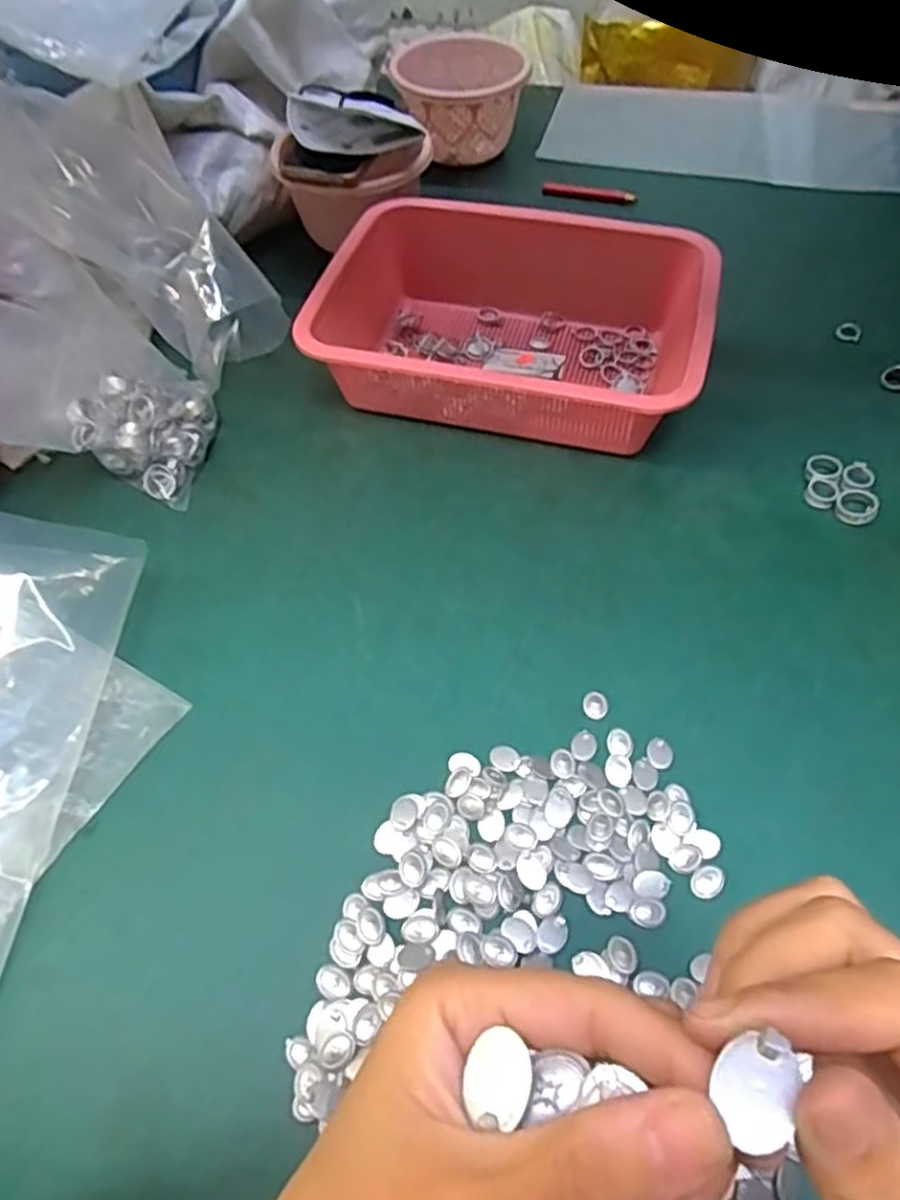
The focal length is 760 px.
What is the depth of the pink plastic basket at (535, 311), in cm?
61.9
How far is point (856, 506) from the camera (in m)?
0.54
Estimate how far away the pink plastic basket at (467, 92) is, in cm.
83.1
